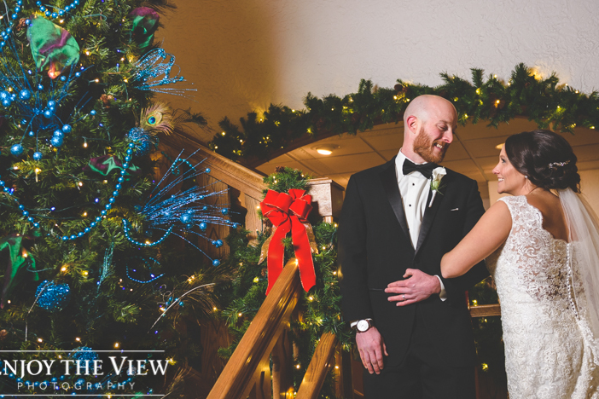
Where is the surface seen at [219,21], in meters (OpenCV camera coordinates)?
(-0.72, -1.60, 4.40)

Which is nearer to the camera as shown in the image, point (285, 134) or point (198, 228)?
point (198, 228)

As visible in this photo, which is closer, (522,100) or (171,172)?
(171,172)

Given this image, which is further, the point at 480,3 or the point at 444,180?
the point at 480,3

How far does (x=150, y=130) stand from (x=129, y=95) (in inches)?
7.3

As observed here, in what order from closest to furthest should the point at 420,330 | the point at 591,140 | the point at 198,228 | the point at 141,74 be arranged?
the point at 420,330
the point at 141,74
the point at 198,228
the point at 591,140

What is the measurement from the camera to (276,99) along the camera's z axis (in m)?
4.28

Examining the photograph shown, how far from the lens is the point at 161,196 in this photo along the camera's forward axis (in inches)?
87.6

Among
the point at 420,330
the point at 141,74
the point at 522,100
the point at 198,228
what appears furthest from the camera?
the point at 522,100

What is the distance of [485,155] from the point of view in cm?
662

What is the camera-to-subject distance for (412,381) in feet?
5.61

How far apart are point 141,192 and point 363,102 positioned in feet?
7.41

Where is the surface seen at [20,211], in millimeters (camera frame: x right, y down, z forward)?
(-1087, 48, 1889)

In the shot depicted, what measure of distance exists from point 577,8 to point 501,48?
1.97 ft

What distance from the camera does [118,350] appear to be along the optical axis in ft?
6.41

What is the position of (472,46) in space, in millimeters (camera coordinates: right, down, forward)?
(1367, -1211, 3867)

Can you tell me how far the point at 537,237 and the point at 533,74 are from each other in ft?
7.67

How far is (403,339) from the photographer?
170 centimetres

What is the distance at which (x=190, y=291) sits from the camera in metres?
2.10

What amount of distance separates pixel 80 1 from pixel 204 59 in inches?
95.9

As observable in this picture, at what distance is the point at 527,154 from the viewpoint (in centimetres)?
189

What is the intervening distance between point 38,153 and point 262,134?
242cm

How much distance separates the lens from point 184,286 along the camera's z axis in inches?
85.0
